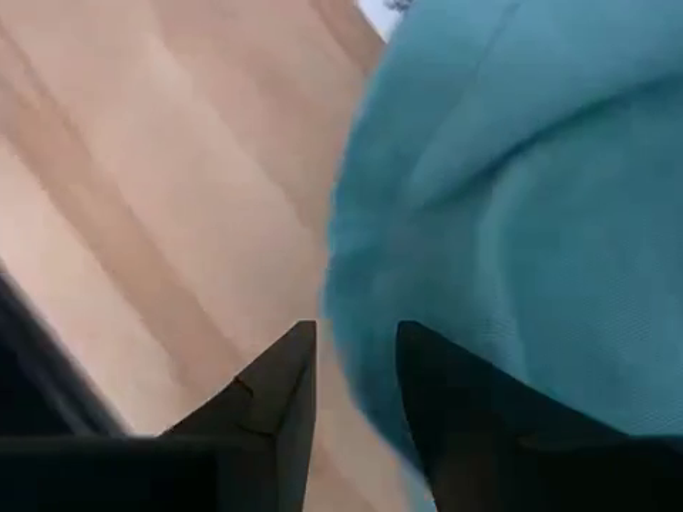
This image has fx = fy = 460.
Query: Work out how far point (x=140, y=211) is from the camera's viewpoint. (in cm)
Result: about 12.2 cm
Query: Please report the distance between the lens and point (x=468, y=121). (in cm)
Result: about 9.8 cm
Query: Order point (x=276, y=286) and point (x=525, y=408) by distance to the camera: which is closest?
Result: point (x=525, y=408)
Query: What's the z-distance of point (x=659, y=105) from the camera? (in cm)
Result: about 9.0 cm
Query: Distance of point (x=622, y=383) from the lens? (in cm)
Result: about 9.8 cm
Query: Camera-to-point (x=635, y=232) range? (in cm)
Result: about 9.5 cm
